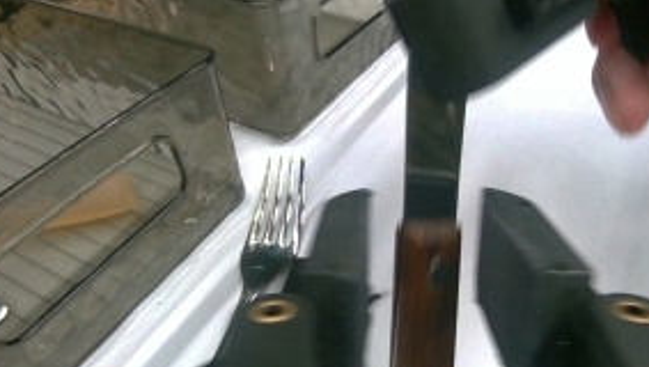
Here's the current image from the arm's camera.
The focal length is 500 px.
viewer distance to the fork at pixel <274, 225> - 24 centimetres
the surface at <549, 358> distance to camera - 7 centimetres
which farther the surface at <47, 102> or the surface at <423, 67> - the surface at <47, 102>
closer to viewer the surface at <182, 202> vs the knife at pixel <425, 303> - the knife at pixel <425, 303>
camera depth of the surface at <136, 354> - 19 centimetres
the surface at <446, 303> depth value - 8 centimetres
